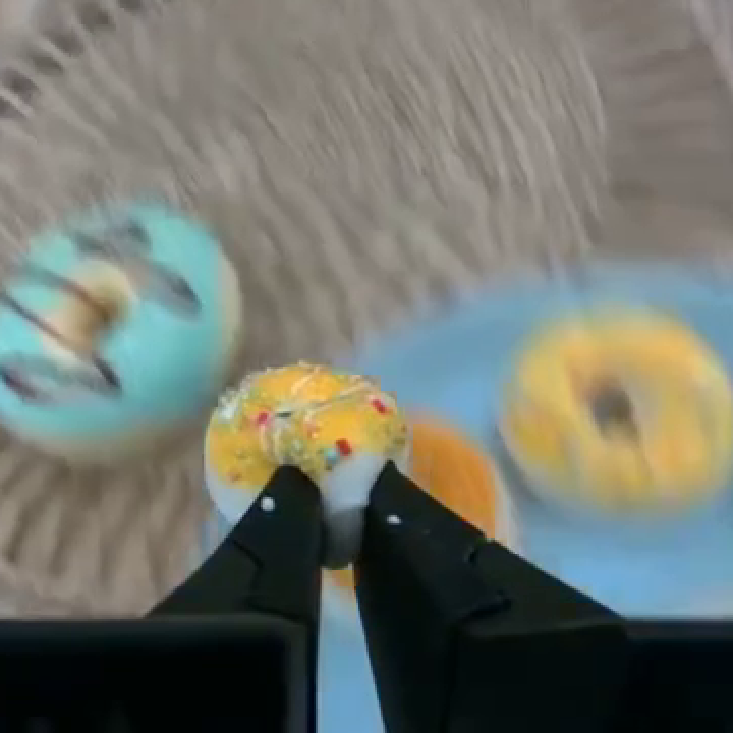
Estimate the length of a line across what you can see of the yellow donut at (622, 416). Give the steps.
True size ≈ 4.3 cm
Edge pixels: (621, 312), (621, 512)
Apparent size = 512 − 312 = 200 px
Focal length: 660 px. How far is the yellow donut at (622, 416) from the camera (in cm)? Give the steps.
Depth = focal length × true size ÷ apparent size = 660 × 4.3 ÷ 200 = 14.2 cm
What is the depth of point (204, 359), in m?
0.181
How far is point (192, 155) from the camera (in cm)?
24.4
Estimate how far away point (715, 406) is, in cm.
12.8
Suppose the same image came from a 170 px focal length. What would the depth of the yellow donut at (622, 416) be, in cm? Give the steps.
Depth = focal length × true size ÷ apparent size = 170 × 4.3 ÷ 200 = 3.7 cm
